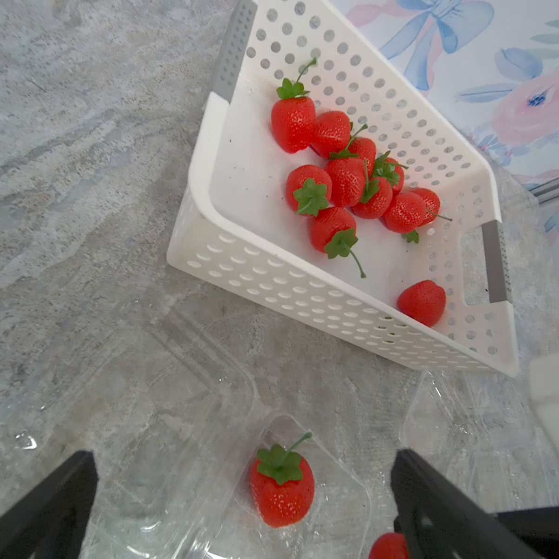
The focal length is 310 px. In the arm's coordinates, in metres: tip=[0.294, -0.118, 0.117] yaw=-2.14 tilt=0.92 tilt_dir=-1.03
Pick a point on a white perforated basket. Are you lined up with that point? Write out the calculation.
White perforated basket: at (289, 289)
Spot straight below the gripper: (155, 430)
Error right in the image ≈ 0.061 m
Error up in the image ≈ 0.076 m
Image right, in the arm's axes = (cos(yaw), sin(yaw)) = (cos(-2.14), sin(-2.14)) = (-0.539, -0.842)
Image up, in the arm's axes = (-sin(yaw), cos(yaw)) = (0.842, -0.539)
Move = error right × image right + error up × image up = 0.061 × (-0.539, -0.842) + 0.076 × (0.842, -0.539) = (0.031, -0.092) m
New position = tip + move = (0.294, -0.118) + (0.031, -0.092) = (0.325, -0.210) m
Length of the move = √(0.031² + (-0.092)²) = 0.097 m
Lined up (within 0.02 m)? 0.097 ≥ 0.02, so no
